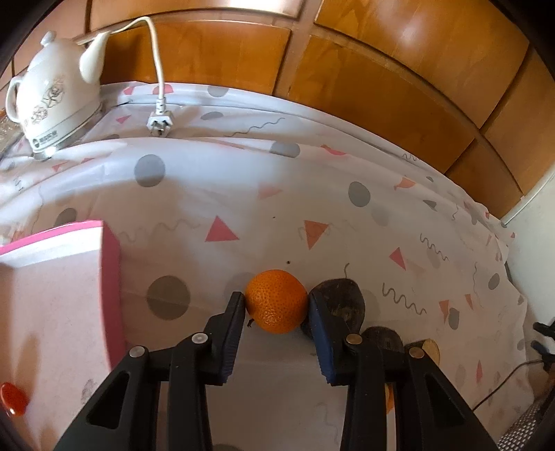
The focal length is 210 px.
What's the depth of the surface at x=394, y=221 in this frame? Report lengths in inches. 9.2 inches
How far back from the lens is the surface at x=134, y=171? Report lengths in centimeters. 15.7 centimeters
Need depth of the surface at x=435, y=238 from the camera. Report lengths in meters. 0.245 meters
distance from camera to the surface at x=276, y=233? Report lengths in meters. 0.179 meters
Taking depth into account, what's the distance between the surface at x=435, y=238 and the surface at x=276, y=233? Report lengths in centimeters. 23.9 centimeters
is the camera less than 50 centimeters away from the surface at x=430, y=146 yes
